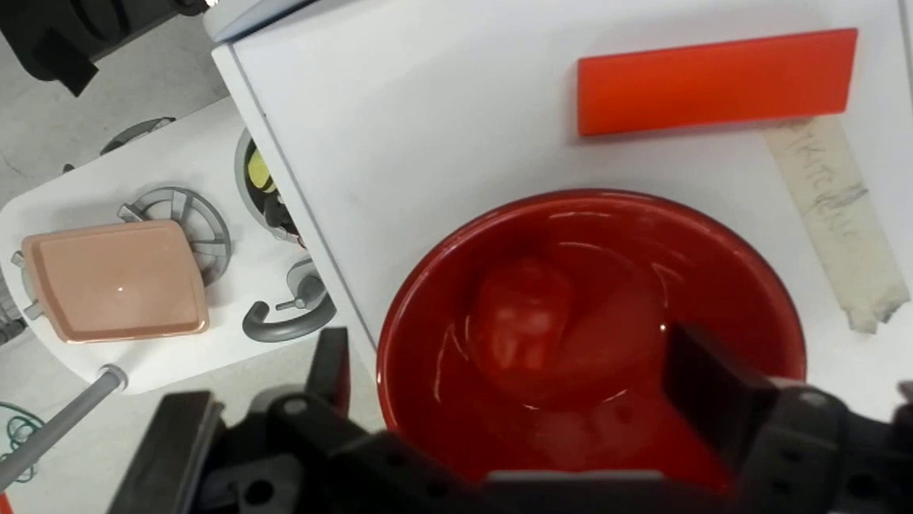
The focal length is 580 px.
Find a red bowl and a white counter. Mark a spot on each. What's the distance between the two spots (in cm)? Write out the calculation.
Red bowl: at (596, 416), depth ≈ 27.7 cm
White counter: at (373, 120), depth ≈ 25.2 cm
Difference across the image ≈ 17.0 cm
Depth difference = 27.7 − 25.2 = 2.5 cm
Distance = √(difference across the image² + depth difference²) = √(17.0² + 2.5²) = 17.2 cm
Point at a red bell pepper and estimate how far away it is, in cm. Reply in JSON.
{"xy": [525, 314], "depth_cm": 24.0}
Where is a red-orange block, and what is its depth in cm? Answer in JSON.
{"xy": [716, 82], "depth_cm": 21.6}
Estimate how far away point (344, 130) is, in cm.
25.5
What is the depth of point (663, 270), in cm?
24.0
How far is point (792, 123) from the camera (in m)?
0.227
